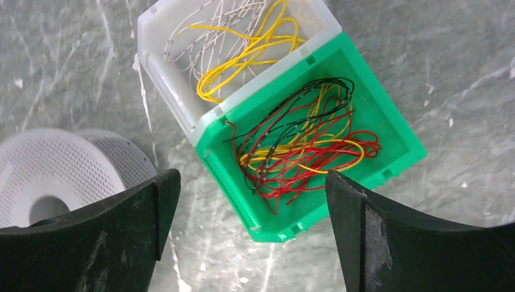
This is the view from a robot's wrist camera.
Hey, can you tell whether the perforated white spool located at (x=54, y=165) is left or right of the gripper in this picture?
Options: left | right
left
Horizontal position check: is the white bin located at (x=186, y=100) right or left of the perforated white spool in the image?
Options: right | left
right
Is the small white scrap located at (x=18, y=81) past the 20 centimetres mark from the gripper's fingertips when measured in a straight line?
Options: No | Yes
Yes
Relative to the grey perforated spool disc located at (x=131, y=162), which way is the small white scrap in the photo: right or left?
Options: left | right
left
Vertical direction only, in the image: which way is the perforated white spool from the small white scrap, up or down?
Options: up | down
down
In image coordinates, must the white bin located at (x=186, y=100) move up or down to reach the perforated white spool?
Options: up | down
down
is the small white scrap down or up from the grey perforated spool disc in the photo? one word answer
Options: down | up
up
